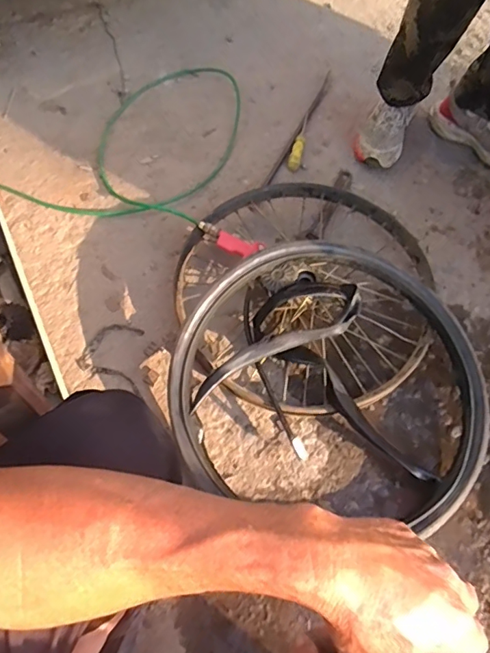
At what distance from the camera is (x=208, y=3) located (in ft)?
5.524

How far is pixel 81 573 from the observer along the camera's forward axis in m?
0.277

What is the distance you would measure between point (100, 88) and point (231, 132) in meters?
0.419

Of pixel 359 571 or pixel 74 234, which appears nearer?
pixel 359 571

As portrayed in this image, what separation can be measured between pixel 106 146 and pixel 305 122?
0.530 metres

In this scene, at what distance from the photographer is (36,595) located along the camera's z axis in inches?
10.81

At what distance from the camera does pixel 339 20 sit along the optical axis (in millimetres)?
1625

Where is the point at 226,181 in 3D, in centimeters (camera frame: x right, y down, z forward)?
(-4.6, -35.5, 120.9)

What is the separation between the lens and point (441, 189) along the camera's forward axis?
1.222 metres

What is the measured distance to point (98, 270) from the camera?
3.499 ft

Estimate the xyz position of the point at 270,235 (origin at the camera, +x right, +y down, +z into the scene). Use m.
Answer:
(0.059, -0.210, 1.134)

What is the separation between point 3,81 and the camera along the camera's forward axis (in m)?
1.387

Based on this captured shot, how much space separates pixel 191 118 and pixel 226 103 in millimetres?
114

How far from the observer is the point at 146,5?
1.708 meters

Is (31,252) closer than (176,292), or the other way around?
(176,292)

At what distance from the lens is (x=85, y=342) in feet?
3.216

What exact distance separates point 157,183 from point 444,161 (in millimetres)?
737

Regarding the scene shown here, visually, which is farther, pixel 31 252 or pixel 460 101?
pixel 460 101

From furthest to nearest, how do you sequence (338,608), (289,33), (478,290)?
(289,33)
(478,290)
(338,608)

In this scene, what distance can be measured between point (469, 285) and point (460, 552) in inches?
21.85

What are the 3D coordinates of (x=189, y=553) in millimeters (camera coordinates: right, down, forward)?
(-32, 130, 282)

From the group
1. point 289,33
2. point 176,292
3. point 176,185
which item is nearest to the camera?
point 176,292

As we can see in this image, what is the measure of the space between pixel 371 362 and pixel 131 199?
676mm
